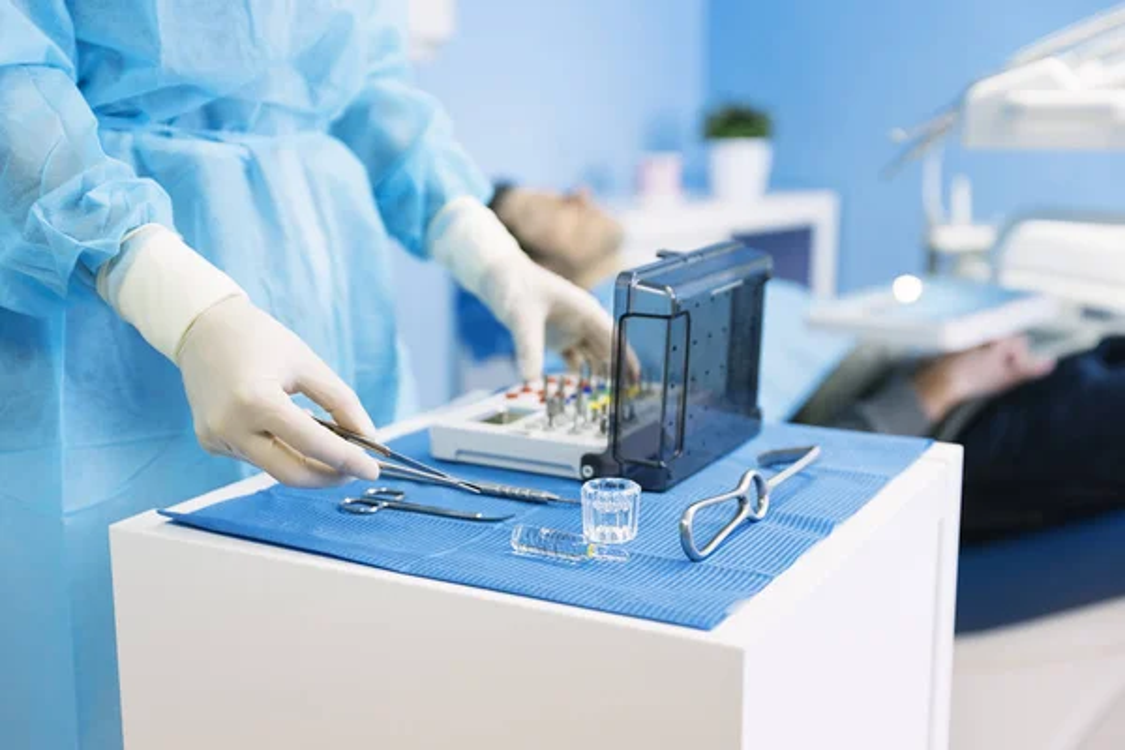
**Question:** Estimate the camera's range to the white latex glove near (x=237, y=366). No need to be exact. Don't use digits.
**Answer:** four feet

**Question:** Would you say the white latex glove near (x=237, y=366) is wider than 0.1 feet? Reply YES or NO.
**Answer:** YES

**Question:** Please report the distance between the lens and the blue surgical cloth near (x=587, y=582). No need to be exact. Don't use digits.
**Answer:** four feet

